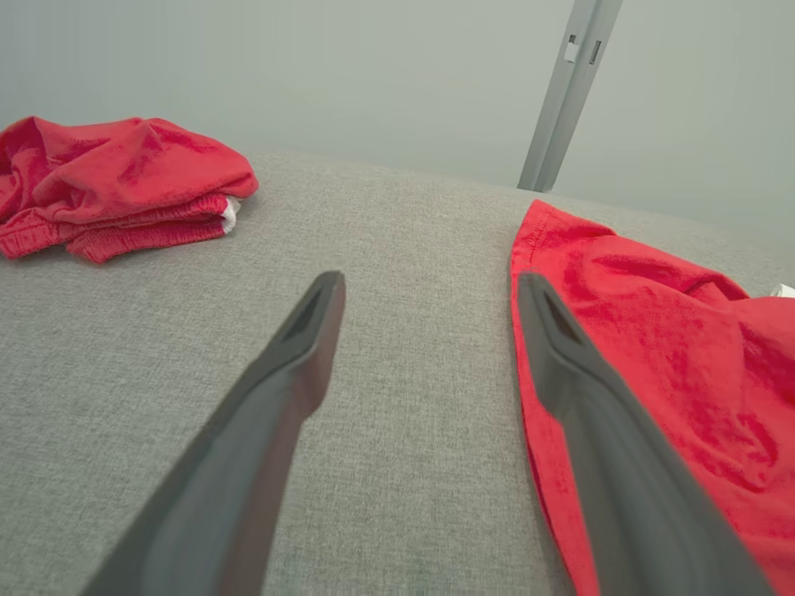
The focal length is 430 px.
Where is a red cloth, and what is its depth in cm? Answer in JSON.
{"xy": [111, 188], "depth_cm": 22.7}
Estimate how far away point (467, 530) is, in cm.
16.7
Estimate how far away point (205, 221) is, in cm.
28.0
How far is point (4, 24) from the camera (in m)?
0.585
